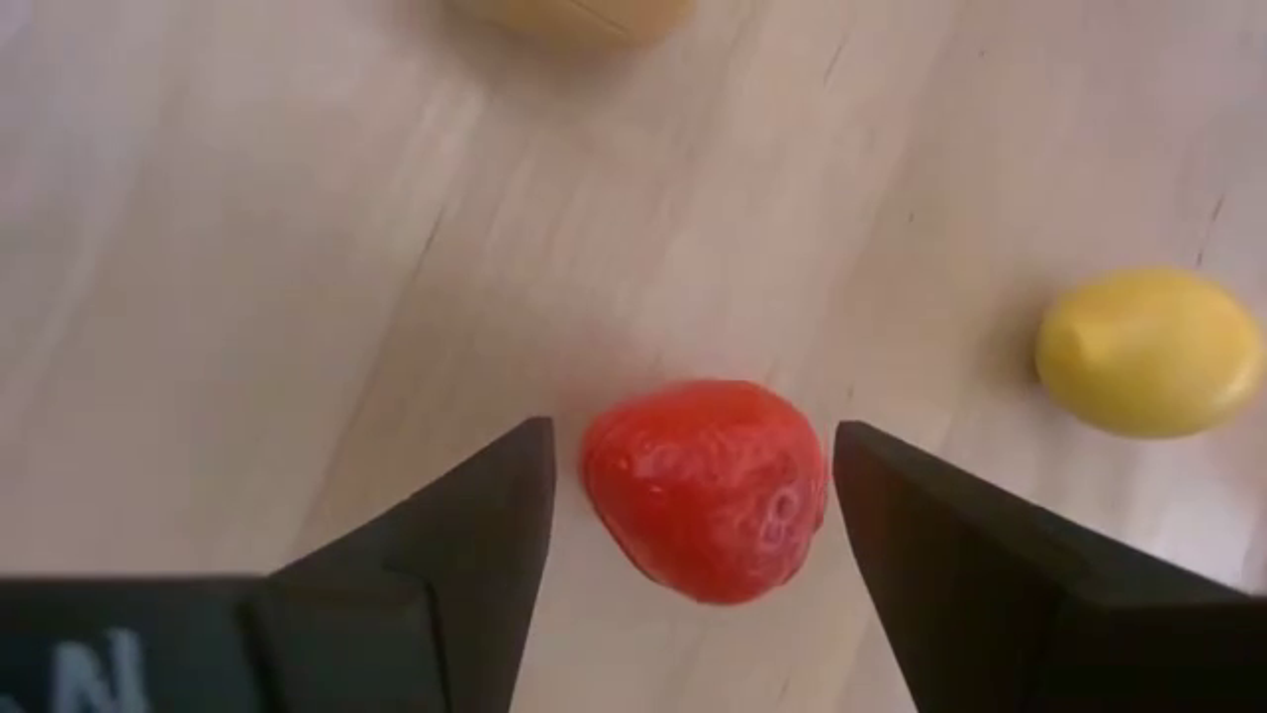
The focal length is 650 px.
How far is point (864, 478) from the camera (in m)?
0.093
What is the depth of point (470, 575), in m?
0.067
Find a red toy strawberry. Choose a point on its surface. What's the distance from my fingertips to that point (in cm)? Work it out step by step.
Where the fingertips would meet: pixel (694, 460), depth ≈ 10.9 cm
Red toy strawberry: pixel (707, 492), depth ≈ 10.8 cm
Forward = object depth - fingertip depth = 10.8 - 10.9 = -0.1 cm
Right of the fingertips ≈ 0.2 cm
Down from the fingertips ≈ 0.5 cm
Total distance = √(forward² + right² + down²) = √((-0.1)² + 0.2² + 0.5²) = 0.5 cm
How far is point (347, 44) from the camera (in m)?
0.118
